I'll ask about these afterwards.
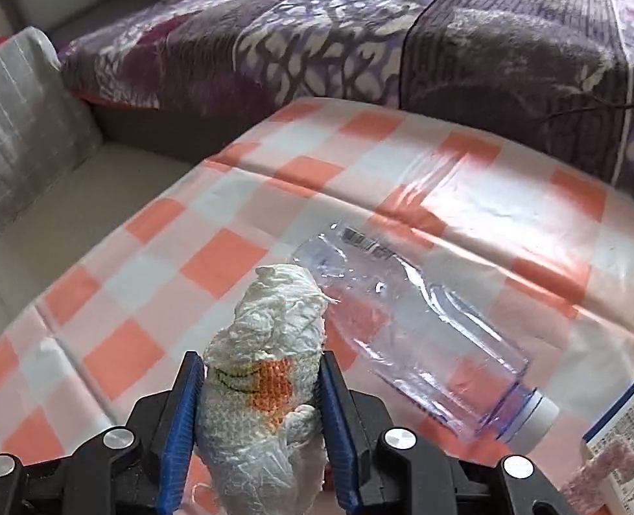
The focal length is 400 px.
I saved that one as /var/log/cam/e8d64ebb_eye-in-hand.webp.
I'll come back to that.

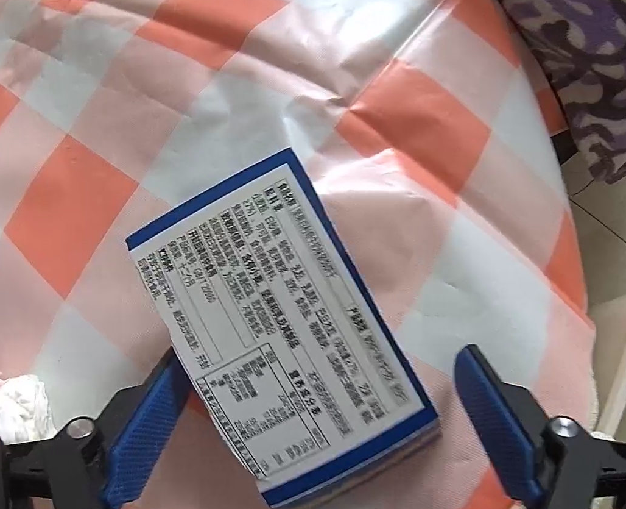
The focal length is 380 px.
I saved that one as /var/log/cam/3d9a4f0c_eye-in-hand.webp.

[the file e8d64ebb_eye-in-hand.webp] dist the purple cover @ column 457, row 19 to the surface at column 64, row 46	134.6 cm
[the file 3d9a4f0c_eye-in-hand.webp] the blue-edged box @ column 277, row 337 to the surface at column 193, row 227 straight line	3.8 cm
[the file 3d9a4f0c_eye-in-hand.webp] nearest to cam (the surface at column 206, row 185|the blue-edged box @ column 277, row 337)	The blue-edged box @ column 277, row 337
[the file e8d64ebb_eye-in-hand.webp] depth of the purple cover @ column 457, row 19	39.4 cm
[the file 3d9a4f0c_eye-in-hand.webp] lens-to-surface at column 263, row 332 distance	9.7 cm
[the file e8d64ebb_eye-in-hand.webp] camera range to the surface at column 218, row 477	8.7 cm
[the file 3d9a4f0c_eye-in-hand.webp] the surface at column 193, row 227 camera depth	10.0 cm
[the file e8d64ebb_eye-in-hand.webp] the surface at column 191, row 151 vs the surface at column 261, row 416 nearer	The surface at column 261, row 416
